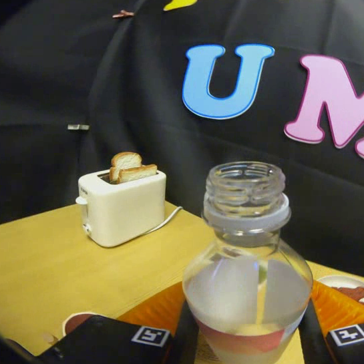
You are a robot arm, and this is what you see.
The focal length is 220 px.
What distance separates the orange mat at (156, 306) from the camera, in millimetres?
103 millimetres
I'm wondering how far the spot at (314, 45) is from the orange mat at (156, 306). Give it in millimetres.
745 millimetres
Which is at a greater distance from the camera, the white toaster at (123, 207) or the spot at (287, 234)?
the spot at (287, 234)
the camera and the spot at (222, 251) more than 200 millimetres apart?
no
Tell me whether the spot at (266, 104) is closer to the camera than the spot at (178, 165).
yes
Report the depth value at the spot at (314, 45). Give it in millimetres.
439 millimetres
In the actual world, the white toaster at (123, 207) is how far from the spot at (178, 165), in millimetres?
355 millimetres
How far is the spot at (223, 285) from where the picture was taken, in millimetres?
83 millimetres
